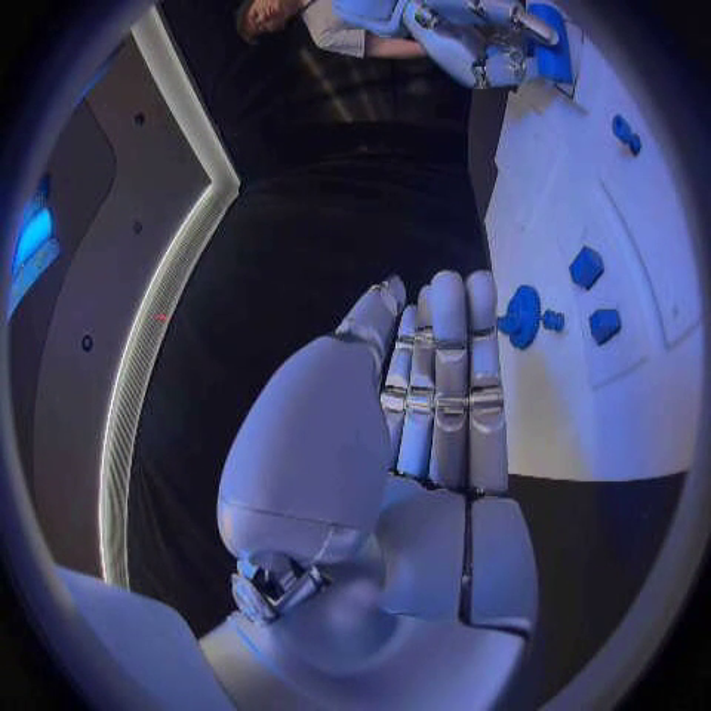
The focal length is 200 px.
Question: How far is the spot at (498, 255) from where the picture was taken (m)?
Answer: Around 0.258 m

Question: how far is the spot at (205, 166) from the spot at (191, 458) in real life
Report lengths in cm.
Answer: Around 159.5 cm

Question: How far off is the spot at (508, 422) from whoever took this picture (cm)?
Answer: Around 20.1 cm

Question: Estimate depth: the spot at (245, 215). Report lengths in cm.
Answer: Around 107.9 cm

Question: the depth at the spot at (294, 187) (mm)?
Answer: Around 1020 mm

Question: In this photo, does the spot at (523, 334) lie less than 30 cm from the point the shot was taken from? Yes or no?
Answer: Yes

